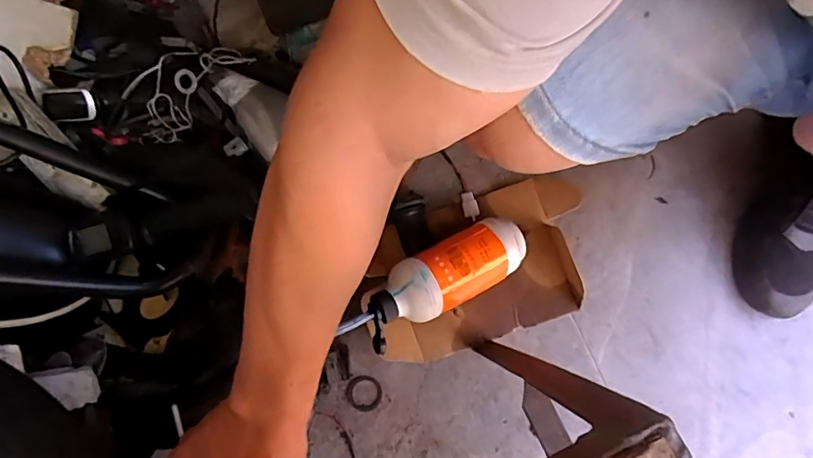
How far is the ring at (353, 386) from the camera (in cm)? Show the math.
Opposite edges: (344, 392), (382, 392)
Real size ≈ 4.2 cm
Size in the image = 382 - 344 = 38 px
Focal length ≈ 510 px
Depth = focal length × real size / size in the image = 510 × 4.2 / 38 = 56.4 cm
